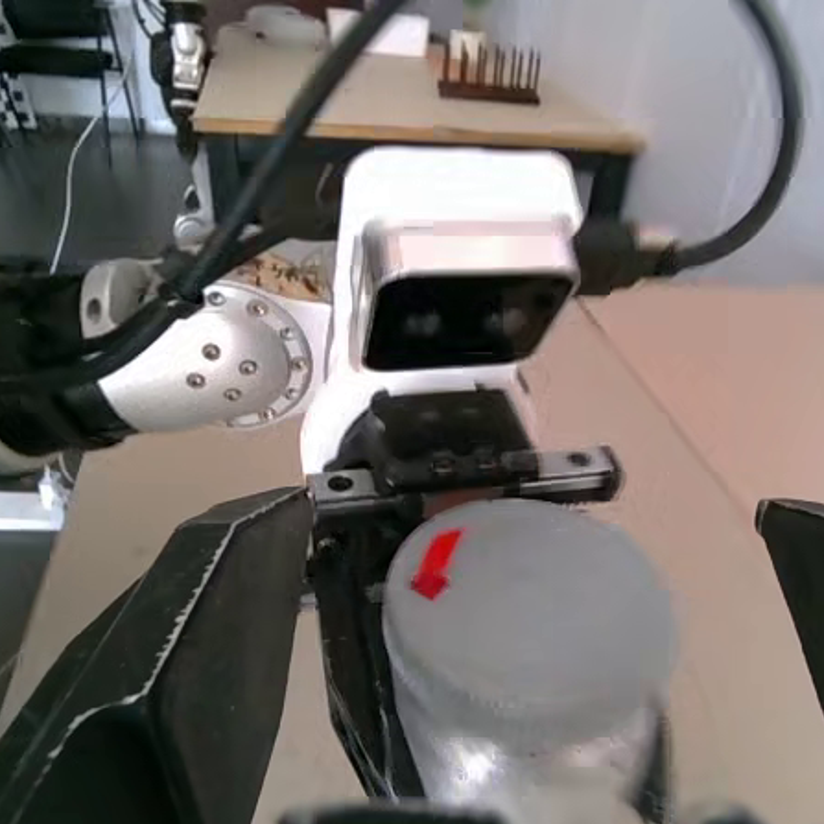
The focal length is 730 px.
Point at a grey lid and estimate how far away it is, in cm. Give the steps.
Location: (542, 646)
Opposite edges: (386, 595), (674, 651)
Span in the image = √((674 - 386)² + (651 - 595)²) = 293 px
Real span ≈ 4.5 cm
Distance from the camera = focal length × real span / span in the image = 730 × 4.5 / 293 = 11.2 cm
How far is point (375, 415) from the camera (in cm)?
17.1
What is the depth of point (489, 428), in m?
0.17
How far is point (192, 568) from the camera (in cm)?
7.0
